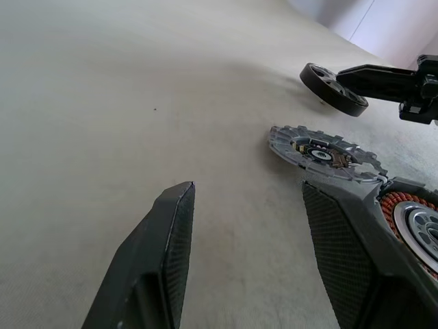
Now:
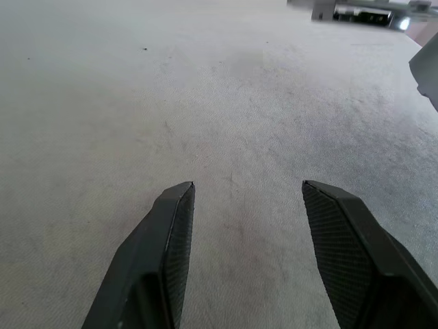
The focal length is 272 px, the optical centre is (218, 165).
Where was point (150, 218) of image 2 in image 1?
on the gripper
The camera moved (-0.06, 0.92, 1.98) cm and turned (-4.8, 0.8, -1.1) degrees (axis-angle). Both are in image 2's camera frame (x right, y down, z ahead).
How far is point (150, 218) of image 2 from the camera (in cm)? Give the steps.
In image 1: it moves with the camera, so can't triangulate
Depth by eye ≈ 7.4 cm
